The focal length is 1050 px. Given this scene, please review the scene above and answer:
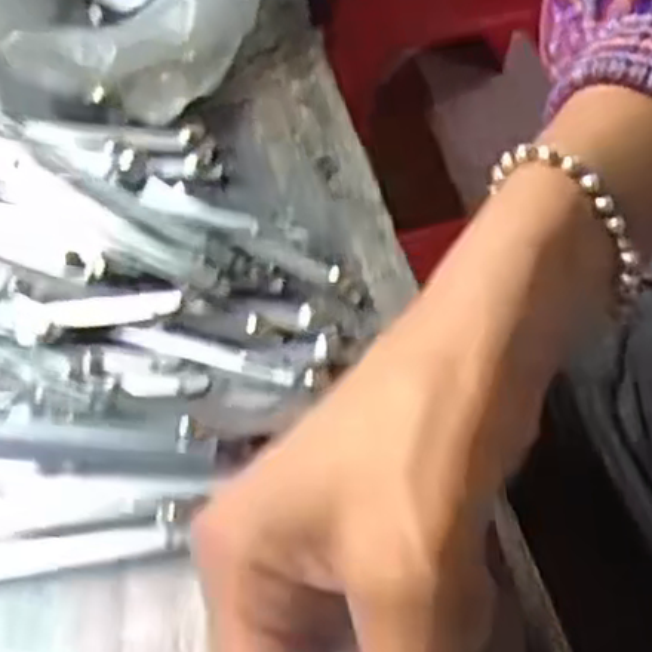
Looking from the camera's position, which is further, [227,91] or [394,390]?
[227,91]

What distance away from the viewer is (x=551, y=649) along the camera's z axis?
0.321 meters

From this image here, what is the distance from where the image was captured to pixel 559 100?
0.301 m

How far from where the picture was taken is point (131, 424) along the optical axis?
1.069ft

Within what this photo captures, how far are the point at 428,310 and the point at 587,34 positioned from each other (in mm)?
118

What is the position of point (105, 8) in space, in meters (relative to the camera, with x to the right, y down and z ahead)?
(-0.088, -0.127, 0.411)

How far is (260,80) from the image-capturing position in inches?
15.82

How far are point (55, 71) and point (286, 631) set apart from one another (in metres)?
0.218

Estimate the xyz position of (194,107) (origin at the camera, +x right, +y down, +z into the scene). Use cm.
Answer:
(-4.9, -8.1, 38.7)

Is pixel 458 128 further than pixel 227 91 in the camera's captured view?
Yes

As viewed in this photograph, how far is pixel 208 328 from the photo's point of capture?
35.3 centimetres

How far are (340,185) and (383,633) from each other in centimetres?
20.5

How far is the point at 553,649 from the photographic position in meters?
0.321

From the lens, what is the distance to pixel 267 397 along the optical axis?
336 millimetres

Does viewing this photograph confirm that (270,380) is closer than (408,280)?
Yes

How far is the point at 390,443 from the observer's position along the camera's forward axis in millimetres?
230

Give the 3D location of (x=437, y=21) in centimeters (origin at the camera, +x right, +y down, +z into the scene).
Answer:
(7.6, -20.7, 70.1)

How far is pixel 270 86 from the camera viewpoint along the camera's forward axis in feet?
1.319

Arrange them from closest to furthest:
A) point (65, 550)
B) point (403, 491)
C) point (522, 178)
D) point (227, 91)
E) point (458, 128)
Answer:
point (403, 491)
point (522, 178)
point (65, 550)
point (227, 91)
point (458, 128)

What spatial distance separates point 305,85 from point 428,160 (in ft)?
2.324

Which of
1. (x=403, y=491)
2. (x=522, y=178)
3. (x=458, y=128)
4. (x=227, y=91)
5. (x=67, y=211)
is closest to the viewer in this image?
(x=403, y=491)

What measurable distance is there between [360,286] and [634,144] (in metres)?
0.117

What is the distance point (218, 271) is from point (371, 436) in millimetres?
133
